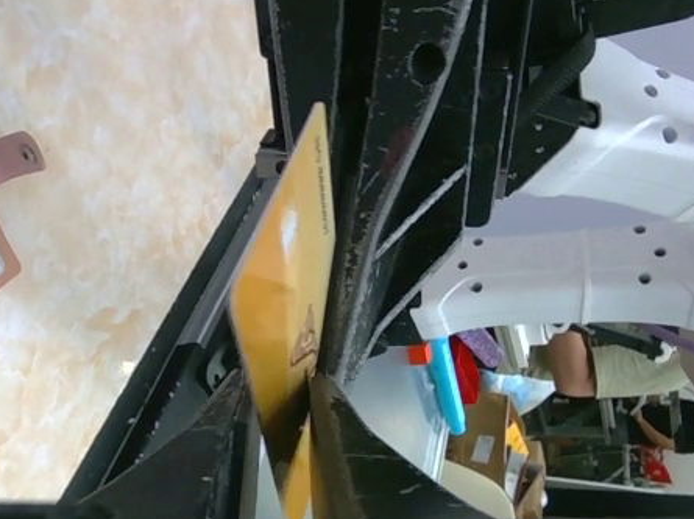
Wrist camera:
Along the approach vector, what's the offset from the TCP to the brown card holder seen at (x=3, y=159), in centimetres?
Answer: Around 19.5 cm to go.
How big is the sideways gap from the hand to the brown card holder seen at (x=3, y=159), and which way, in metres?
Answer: My estimate is 0.141 m to the left.
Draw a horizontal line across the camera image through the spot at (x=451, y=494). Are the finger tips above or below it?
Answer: In the camera image, the finger tips are above the spot at (x=451, y=494).
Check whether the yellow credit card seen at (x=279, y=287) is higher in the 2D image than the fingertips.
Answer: Yes.
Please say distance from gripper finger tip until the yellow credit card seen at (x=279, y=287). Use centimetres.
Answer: 3.9 cm, roughly.
